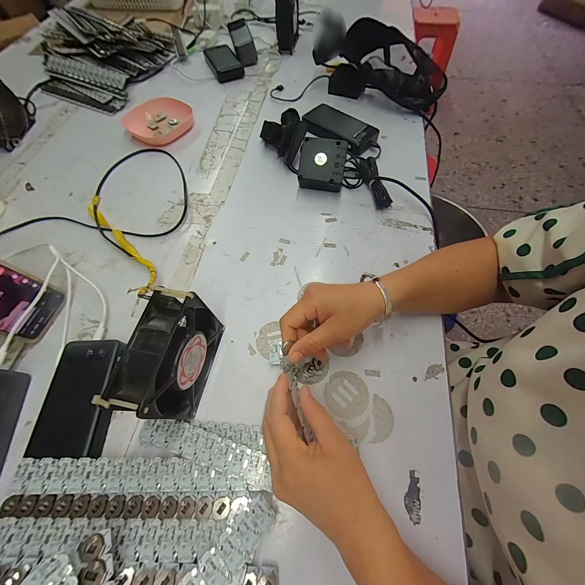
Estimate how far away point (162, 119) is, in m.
0.556
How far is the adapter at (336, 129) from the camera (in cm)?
52.8
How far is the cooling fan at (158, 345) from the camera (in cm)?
28.5
